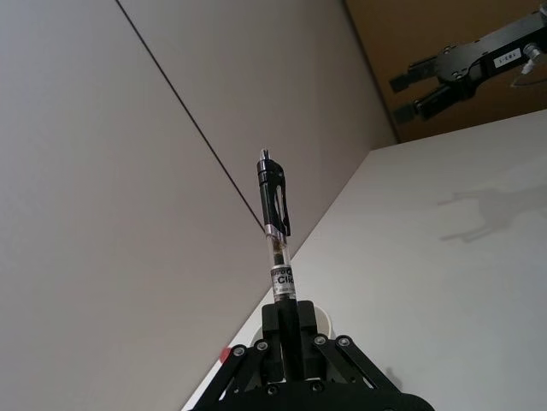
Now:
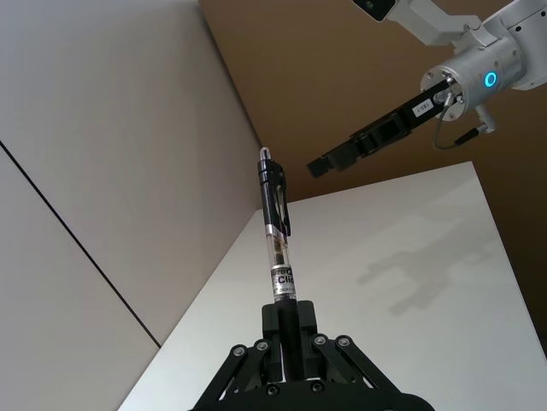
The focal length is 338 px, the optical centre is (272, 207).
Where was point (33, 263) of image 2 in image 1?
[190, 183]
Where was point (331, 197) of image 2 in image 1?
[453, 143]
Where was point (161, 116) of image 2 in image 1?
[286, 60]
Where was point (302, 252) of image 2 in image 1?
[420, 194]
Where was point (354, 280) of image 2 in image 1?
[477, 222]
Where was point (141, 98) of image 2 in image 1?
[269, 42]
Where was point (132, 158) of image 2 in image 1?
[262, 100]
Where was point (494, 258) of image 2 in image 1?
out of view
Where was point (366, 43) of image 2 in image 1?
out of view
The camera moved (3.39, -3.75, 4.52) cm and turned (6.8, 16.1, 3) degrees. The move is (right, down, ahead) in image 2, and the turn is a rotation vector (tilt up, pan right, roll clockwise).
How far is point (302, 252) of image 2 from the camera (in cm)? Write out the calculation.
In image 1: (420, 194)
Lens distortion: small
With the camera's turn undone = (420, 194) rotated by (-6.8, -16.1, -3) degrees = (317, 229)
Parallax in y = 229 - 252 = -23 px
Pixels from centre = 229 - 207 = 22 px
Depth = (focal length · move down - pixels from centre · move ahead) / parallax = (338 · (-3.75) - 22 · 4.52) / (-23) = (-1267.5 - 99.44) / (-23) = -1366.94 / (-23) = 59.4 cm
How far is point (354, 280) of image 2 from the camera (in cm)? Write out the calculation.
In image 1: (477, 222)
Lens distortion: small
With the camera's turn undone = (477, 222) rotated by (-6.8, -16.1, -3) degrees = (366, 251)
Parallax in y = 251 - 280 = -29 px
Pixels from centre = 251 - 207 = 44 px
Depth = (focal length · move down - pixels from centre · move ahead) / parallax = (338 · (-3.75) - 44 · 4.52) / (-29) = (-1267.5 - 198.88) / (-29) = -1466.38 / (-29) = 50.6 cm
